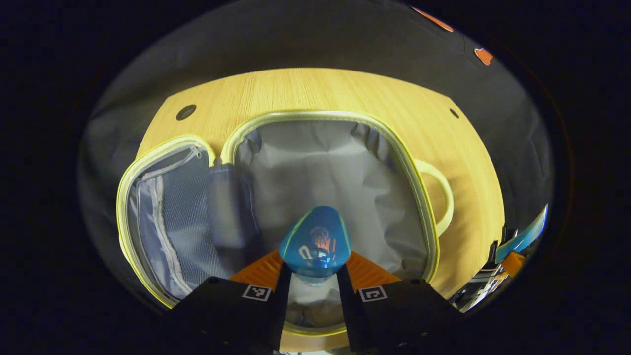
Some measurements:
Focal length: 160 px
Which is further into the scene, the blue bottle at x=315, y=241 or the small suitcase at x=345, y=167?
I think the small suitcase.
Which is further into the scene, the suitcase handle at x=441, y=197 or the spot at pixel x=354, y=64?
I think the spot at pixel x=354, y=64.
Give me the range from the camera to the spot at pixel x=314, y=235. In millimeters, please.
About 102 millimeters.
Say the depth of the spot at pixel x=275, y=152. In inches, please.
I'd estimate 9.0 inches.
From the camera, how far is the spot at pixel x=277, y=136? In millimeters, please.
I'd say 210 millimeters.
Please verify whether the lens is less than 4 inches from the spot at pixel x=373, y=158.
No.
